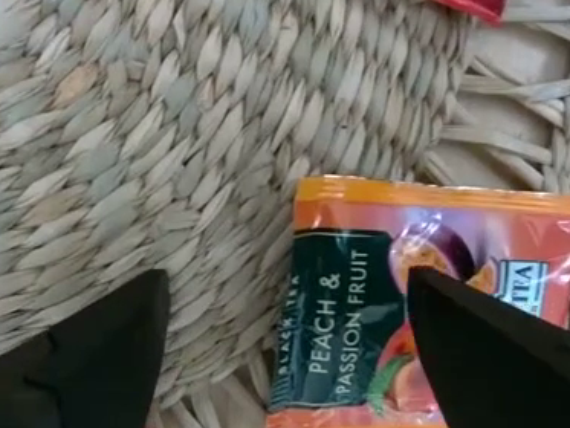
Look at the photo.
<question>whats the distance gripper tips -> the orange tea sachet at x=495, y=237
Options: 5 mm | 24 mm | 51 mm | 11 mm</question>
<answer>51 mm</answer>
